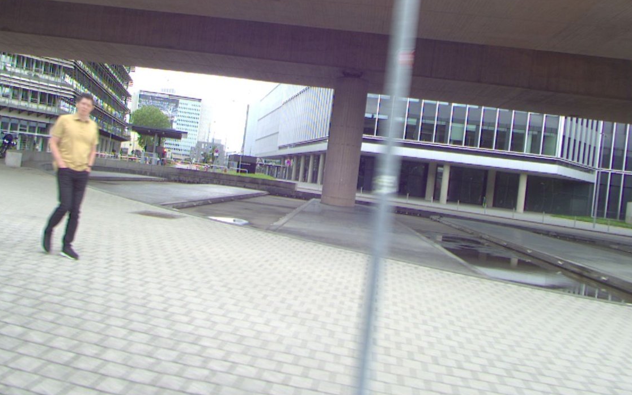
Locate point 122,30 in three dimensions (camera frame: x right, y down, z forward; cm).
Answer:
(-1163, -964, 3268)

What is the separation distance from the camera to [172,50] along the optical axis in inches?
1285

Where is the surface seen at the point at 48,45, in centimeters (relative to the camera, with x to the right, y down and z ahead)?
(-1752, -955, 3544)

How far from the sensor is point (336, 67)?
105ft

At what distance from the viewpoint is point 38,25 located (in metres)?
33.0

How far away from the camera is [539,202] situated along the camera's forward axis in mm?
69951

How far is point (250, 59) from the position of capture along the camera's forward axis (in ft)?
107

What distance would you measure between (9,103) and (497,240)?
73.4 metres

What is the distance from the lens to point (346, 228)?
1628cm

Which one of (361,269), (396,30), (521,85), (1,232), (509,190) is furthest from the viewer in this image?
(509,190)

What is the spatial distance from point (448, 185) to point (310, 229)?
51256mm

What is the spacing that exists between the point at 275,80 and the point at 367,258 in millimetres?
29595

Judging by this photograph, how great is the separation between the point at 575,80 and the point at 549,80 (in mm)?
1377

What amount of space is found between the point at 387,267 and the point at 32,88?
259 ft

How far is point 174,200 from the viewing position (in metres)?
19.2

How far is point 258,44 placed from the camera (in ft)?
106

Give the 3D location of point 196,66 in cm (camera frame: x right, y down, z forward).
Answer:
(-795, -838, 3634)

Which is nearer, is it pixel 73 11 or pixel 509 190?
pixel 73 11

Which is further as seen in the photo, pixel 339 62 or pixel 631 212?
pixel 631 212

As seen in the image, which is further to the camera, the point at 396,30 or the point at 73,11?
the point at 73,11

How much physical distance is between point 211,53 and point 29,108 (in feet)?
185

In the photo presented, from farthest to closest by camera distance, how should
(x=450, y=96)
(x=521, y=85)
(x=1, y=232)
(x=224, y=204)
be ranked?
1. (x=450, y=96)
2. (x=521, y=85)
3. (x=224, y=204)
4. (x=1, y=232)

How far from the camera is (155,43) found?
32.6m
